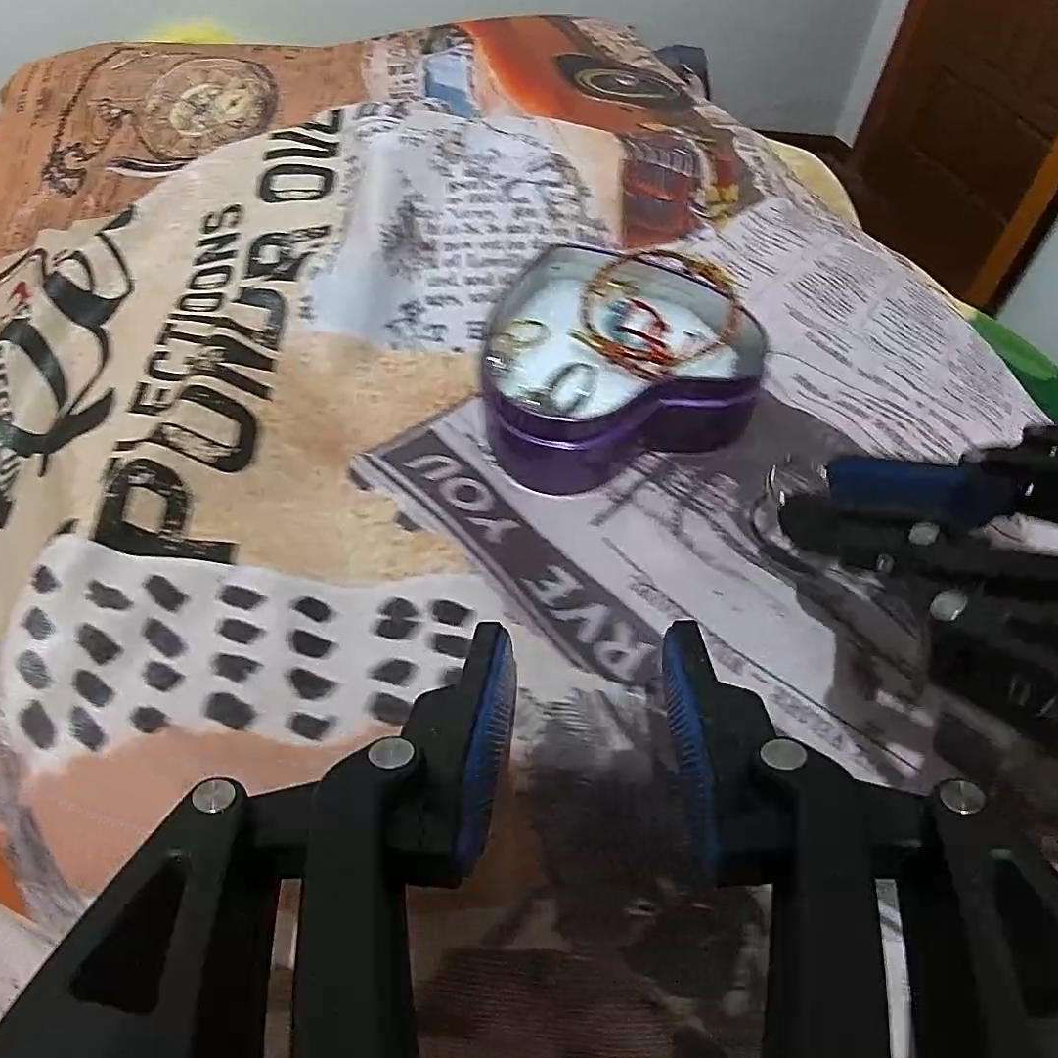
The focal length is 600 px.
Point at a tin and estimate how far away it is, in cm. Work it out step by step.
Position in the image: (621, 436)
Opposite edges: (482, 359), (761, 393)
Size in pixels = √((761 − 482)² + (393 − 359)²) = 281 px
Actual size ≈ 9.3 cm
Depth = focal length × actual size / size in pixels = 600 × 9.3 / 281 = 19.9 cm
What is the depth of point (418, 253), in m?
0.246
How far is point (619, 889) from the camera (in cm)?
10.1
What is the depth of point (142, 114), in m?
0.313
